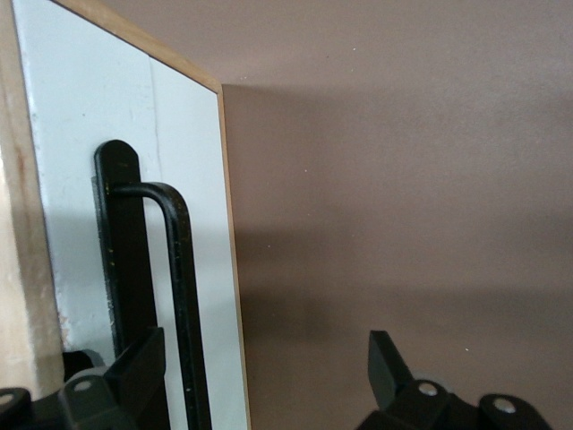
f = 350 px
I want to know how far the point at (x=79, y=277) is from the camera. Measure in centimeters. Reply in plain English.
The depth is 14.8 centimeters.
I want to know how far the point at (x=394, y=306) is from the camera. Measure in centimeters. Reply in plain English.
The depth is 30.3 centimeters.
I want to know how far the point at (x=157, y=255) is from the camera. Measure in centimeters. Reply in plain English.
The depth is 19.5 centimeters.
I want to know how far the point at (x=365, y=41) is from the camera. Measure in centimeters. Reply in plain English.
The depth is 28.4 centimeters.
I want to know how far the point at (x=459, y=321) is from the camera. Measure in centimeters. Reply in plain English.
The depth is 29.2 centimeters.
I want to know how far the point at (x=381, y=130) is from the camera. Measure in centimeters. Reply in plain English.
The depth is 28.9 centimeters.
